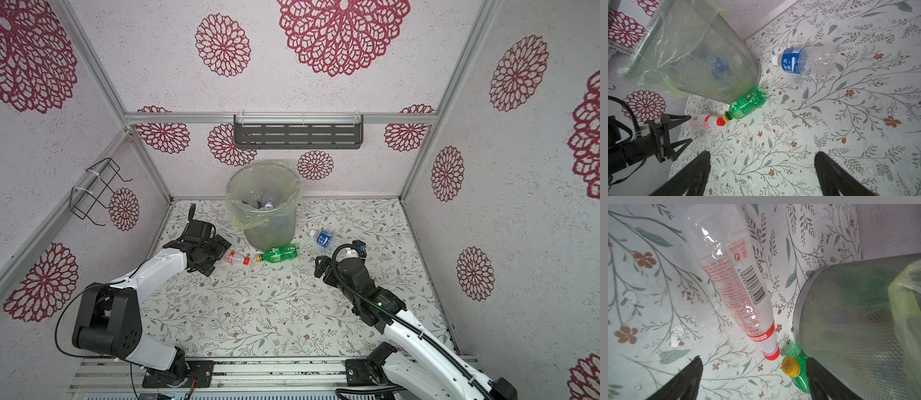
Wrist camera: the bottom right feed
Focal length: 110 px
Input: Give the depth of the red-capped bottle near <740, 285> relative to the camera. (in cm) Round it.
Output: 10 cm
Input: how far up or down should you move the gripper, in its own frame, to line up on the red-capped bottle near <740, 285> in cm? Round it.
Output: up 6 cm
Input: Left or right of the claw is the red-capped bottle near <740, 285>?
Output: left
